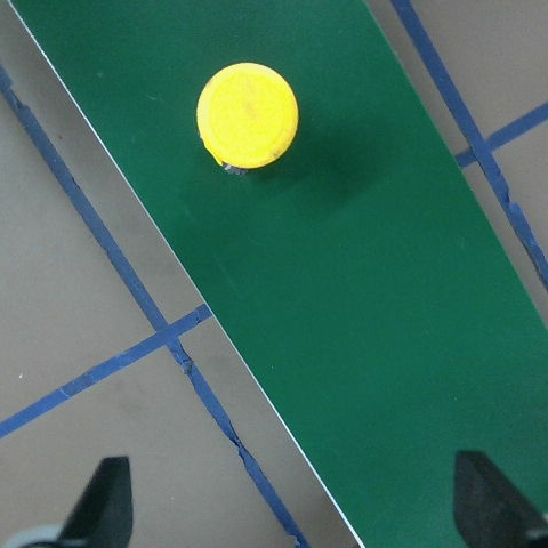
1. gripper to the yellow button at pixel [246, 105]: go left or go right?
left
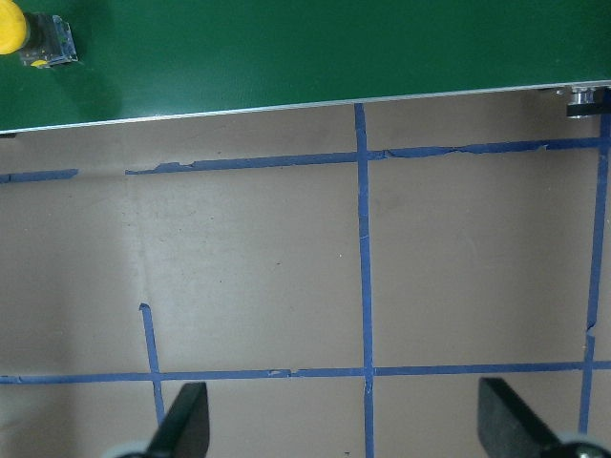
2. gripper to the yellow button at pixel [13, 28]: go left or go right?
left
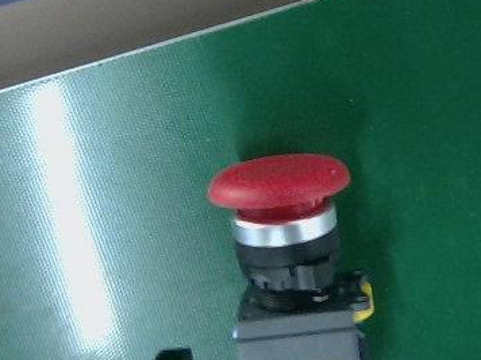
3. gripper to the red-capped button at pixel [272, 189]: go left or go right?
left
